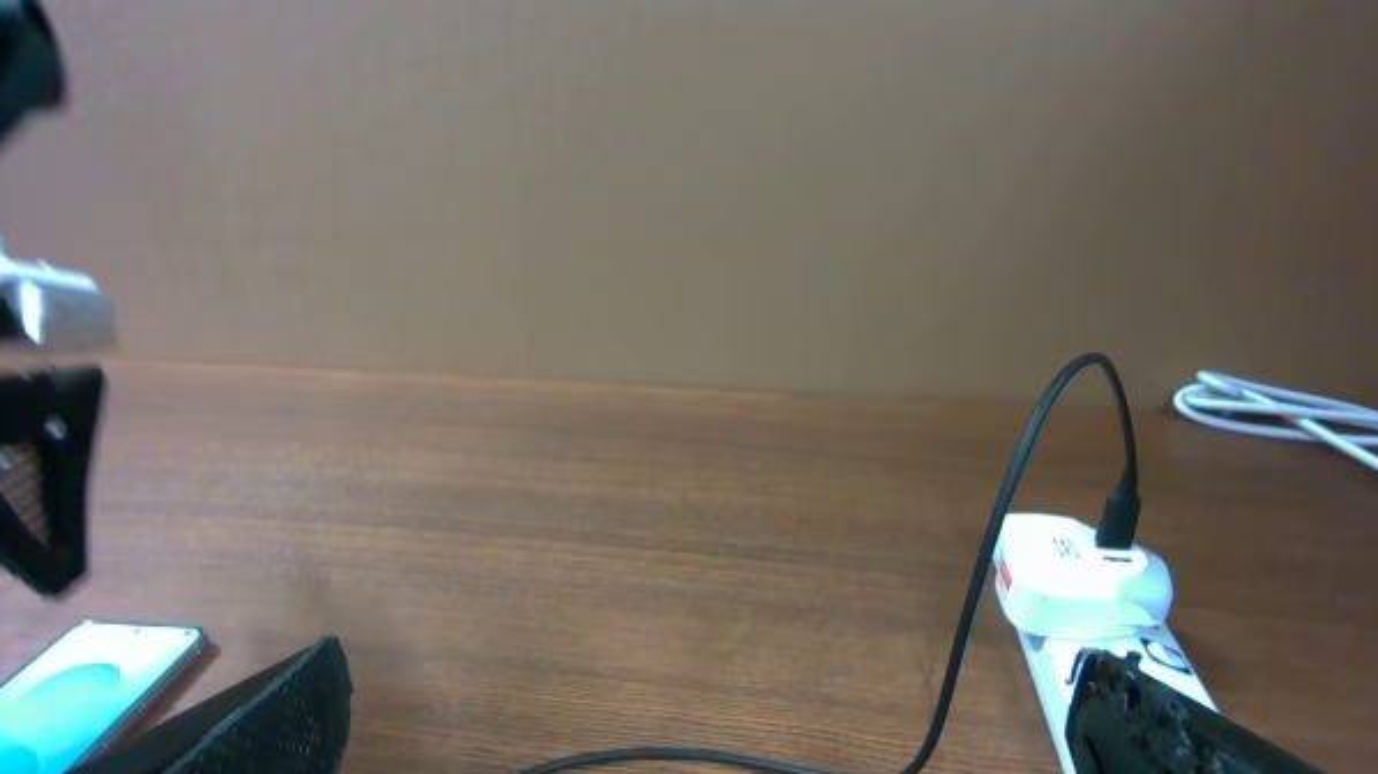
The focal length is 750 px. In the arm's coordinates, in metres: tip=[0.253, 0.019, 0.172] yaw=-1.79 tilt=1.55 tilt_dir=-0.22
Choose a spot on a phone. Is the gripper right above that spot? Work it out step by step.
Phone: pixel (91, 683)
Going straight down, the gripper lands: below the picture
Error right in the picture ~ -0.271 m
Error up in the picture ~ 0.169 m
Picture right, in the arm's axes = (cos(yaw), sin(yaw)) = (cos(-1.79), sin(-1.79)) = (-0.217, -0.976)
Picture up, in the arm's axes = (-sin(yaw), cos(yaw)) = (0.976, -0.217)
Move = error right * picture right + error up * picture up = -0.271 * (-0.217, -0.976) + 0.169 * (0.976, -0.217) = (0.224, 0.228) m
Target = tip + move = (0.253, 0.019) + (0.224, 0.228) = (0.477, 0.247) m
Distance to move = sqrt(0.224**2 + 0.228**2) = 0.320 m
Lined up (within 0.02 m)? 0.320 >= 0.02, so no
